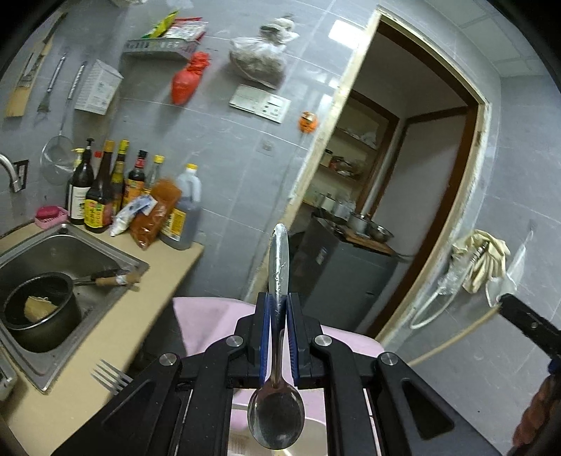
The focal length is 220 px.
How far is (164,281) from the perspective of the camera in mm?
461

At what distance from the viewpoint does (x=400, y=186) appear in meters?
1.491

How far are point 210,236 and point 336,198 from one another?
163.3 cm

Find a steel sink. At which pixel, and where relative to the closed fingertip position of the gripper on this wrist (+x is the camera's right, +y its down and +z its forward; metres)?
(116,259), offset (-0.405, 0.003, 0.303)

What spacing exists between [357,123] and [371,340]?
78.91 inches

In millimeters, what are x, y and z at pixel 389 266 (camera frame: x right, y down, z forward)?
(710, 140, 1232)

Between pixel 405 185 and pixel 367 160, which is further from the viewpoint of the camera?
pixel 367 160

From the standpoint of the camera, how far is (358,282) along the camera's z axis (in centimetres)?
123.5

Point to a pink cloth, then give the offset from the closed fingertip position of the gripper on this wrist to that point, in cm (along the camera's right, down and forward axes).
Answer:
(210,322), offset (-13.8, 12.6, 28.0)

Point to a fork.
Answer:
(110,377)

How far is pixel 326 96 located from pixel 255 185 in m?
0.381

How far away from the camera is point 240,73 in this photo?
0.495 meters

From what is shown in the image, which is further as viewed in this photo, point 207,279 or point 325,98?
point 207,279

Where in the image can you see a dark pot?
(38, 309)

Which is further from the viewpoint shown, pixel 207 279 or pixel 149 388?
pixel 207 279

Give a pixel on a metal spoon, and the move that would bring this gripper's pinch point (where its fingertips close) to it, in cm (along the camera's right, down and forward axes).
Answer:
(276, 413), offset (0.0, 6.0, -3.7)

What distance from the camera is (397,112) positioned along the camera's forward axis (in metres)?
1.590

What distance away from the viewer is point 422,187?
1215 millimetres

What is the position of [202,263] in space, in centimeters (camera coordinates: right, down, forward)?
(-26.9, 7.0, 74.4)

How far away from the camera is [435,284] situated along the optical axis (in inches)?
32.25

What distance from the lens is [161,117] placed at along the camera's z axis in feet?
1.825

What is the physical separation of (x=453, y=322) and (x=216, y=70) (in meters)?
1.348
